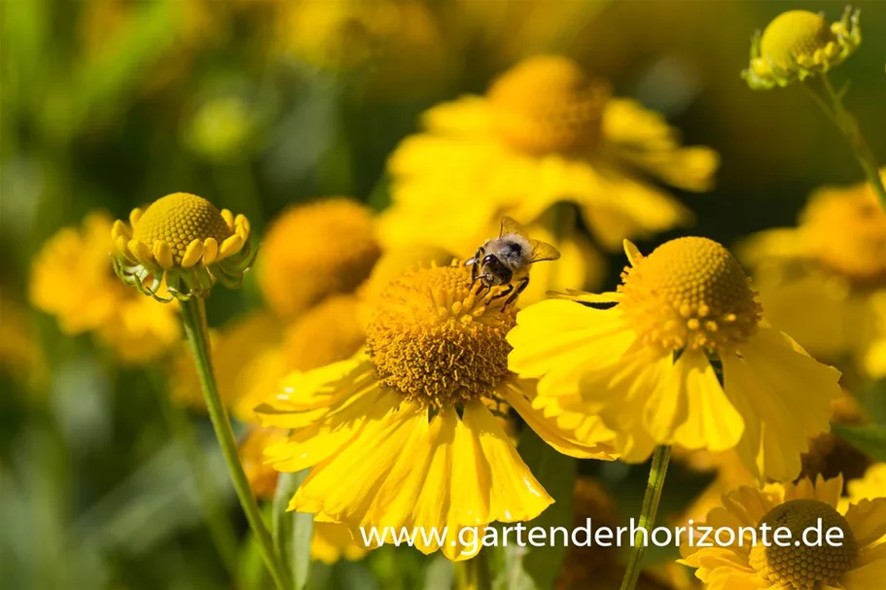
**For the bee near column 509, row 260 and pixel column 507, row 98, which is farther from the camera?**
pixel column 507, row 98

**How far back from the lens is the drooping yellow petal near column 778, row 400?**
~0.209 metres

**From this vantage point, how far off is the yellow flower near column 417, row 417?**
~0.234 metres

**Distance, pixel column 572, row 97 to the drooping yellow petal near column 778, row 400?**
~0.147 metres

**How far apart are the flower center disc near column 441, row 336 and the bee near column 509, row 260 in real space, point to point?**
~0.022 metres

